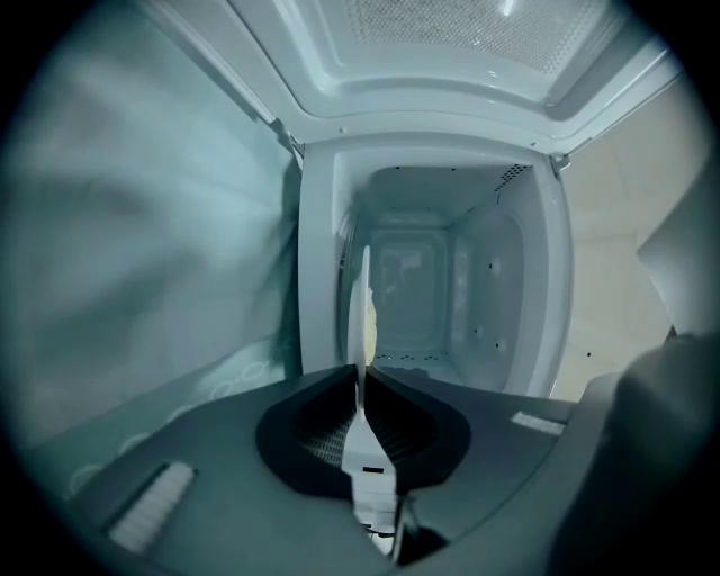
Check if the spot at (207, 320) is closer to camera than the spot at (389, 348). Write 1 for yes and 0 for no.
1

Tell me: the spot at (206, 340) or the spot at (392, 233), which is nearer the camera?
the spot at (206, 340)

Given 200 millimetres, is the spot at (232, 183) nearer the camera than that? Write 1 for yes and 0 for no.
1

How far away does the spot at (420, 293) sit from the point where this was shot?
335 millimetres

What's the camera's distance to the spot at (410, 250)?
331 millimetres

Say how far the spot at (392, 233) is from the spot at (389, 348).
241 millimetres

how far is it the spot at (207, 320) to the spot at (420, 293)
333 millimetres

